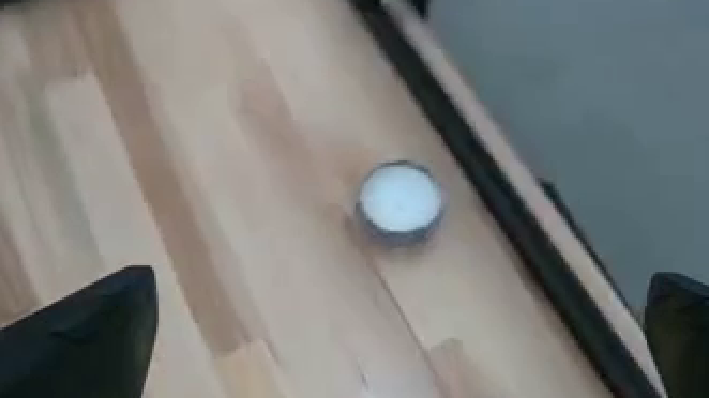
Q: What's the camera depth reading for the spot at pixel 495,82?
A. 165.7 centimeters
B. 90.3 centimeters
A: A. 165.7 centimeters
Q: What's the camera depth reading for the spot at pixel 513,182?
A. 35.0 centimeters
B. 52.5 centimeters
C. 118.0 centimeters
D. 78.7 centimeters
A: B. 52.5 centimeters
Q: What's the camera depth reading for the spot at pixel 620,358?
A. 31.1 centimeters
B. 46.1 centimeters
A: B. 46.1 centimeters
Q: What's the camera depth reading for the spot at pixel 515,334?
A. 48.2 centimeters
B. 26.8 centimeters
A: A. 48.2 centimeters
